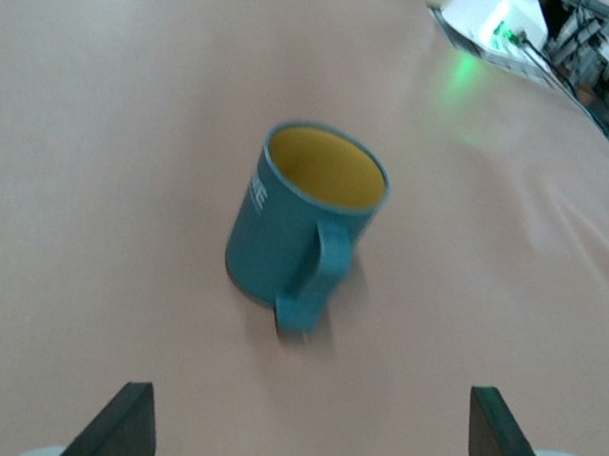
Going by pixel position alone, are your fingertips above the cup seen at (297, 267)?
No.
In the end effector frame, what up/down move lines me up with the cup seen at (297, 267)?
0.6 centimeters up.
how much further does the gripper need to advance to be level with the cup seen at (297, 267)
15.3 centimeters.
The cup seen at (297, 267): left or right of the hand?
Left.
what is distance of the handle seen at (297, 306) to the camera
31.3 centimeters.
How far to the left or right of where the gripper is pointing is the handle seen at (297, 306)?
1.9 centimeters left.
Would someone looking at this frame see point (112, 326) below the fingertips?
No.
